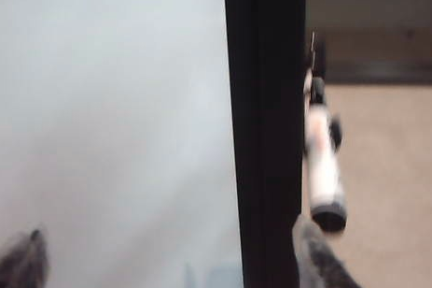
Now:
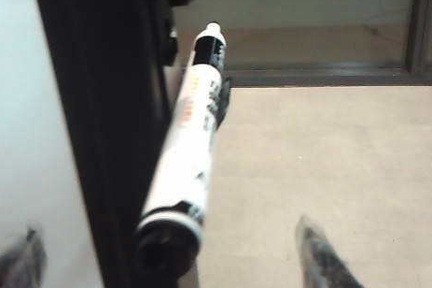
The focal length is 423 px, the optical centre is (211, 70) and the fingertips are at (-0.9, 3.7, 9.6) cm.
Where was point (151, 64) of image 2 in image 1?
[301, 119]
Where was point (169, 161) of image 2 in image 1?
[320, 175]
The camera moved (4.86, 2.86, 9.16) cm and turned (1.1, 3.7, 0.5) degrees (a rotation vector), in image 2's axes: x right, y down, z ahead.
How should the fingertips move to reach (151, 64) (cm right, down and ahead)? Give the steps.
Match in image 1: (301, 119)
Lens distortion: small
With the camera's turn undone = (301, 119) rotated by (-1.1, -3.7, -0.5) degrees = (273, 126)
Parallax in x = 273 - 151 = 122 px
Pixels from centre = 273 - 211 = 62 px
Depth = (focal length * move right - pixels from centre * move ahead) / parallax = (423 * 4.86 - 62 * 9.16) / 122 = (2055.78 - 567.92) / 122 = 1487.86 / 122 = 12.2 cm
Right of the camera = (x - centre x) * depth / focal length = (151 - 211) * 12.2 / 423 = -1.7 cm
Down from the camera = (y - centre y) * depth / focal length = (64 - 70) * 12.2 / 423 = -0.2 cm
From the fingertips = (right, down, depth) - fingertips = (-1.7, -0.2, 12.2) - (-0.9, 3.7, 9.6) = (-0.8, -3.9, 2.6) cm
Between the fingers? no
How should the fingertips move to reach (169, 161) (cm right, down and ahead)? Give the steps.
Match in image 1: (320, 175)
Lens distortion: small
With the camera's turn undone = (320, 175) rotated by (-1.1, -3.7, -0.5) degrees = (293, 181)
Parallax in x = 293 - 169 = 124 px
Pixels from centre = 293 - 211 = 82 px
Depth = (focal length * move right - pixels from centre * move ahead) / parallax = (423 * 4.86 - 82 * 9.16) / 124 = (2055.78 - 751.12) / 124 = 1304.66 / 124 = 10.5 cm
Right of the camera = (x - centre x) * depth / focal length = (169 - 211) * 10.5 / 423 = -1.0 cm
Down from the camera = (y - centre y) * depth / focal length = (161 - 70) * 10.5 / 423 = 2.3 cm
From the fingertips = (right, down, depth) - fingertips = (-1.0, 2.3, 10.5) - (-0.9, 3.7, 9.6) = (-0.1, -1.4, 0.9) cm
Between the fingers? no
